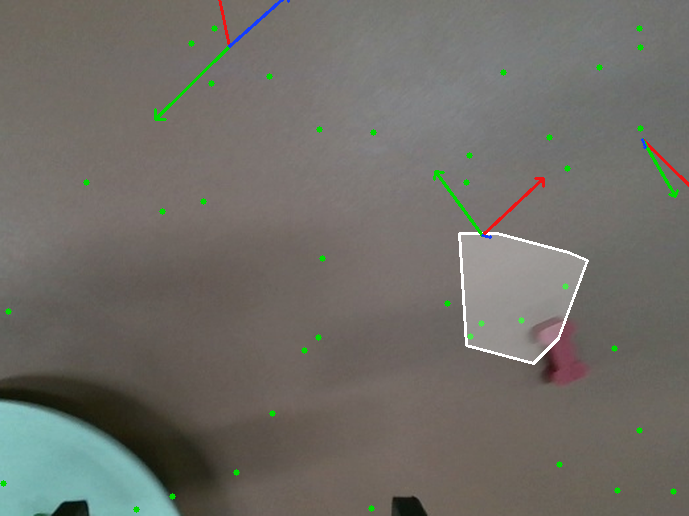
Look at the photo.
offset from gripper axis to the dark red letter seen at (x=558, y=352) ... 150 mm to the right, 33 mm up
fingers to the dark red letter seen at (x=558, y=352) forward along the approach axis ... 89 mm
